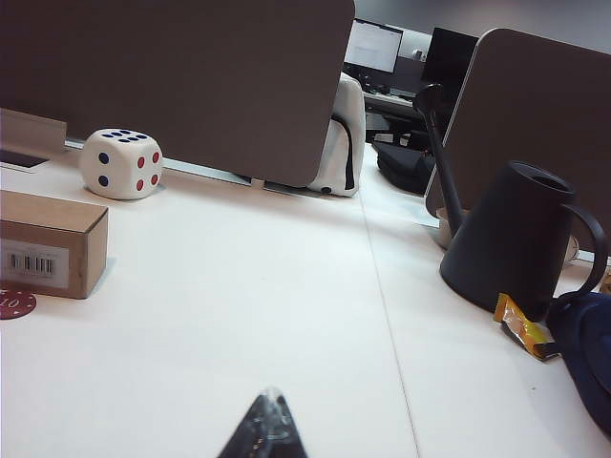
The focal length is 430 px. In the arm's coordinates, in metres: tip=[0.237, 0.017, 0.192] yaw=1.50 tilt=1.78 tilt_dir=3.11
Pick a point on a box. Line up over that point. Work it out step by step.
Box: pixel (52, 238)
Spot straight below the gripper: below the image
Offset right in the image ≈ -0.198 m
Offset up in the image ≈ 0.263 m
Image right, in the arm's axes = (cos(yaw), sin(yaw)) = (cos(1.50), sin(1.50)) = (0.071, 0.997)
Image up, in the arm's axes = (-sin(yaw), cos(yaw)) = (-0.997, 0.071)
Move = offset right · image right + offset up · image up = -0.198 · (0.071, 0.997) + 0.263 · (-0.997, 0.071) = (-0.276, -0.179) m
New position = tip + move = (0.237, 0.017) + (-0.276, -0.179) = (-0.039, -0.162) m
Length of the move = √((-0.276)² + (-0.179)²) = 0.329 m
Already lined up (within 0.02 m)? 0.329 ≥ 0.02, so no
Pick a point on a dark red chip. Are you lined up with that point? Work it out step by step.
Dark red chip: pixel (17, 304)
Spot straight below the gripper: below the image
Offset right in the image ≈ -0.214 m
Offset up in the image ≈ 0.240 m
Image right, in the arm's axes = (cos(yaw), sin(yaw)) = (cos(1.50), sin(1.50)) = (0.071, 0.997)
Image up, in the arm's axes = (-sin(yaw), cos(yaw)) = (-0.997, 0.071)
Move = offset right · image right + offset up · image up = -0.214 · (0.071, 0.997) + 0.240 · (-0.997, 0.071) = (-0.254, -0.196) m
New position = tip + move = (0.237, 0.017) + (-0.254, -0.196) = (-0.017, -0.179) m
Length of the move = √((-0.254)² + (-0.196)²) = 0.321 m
Lined up (within 0.02 m)? 0.321 ≥ 0.02, so no
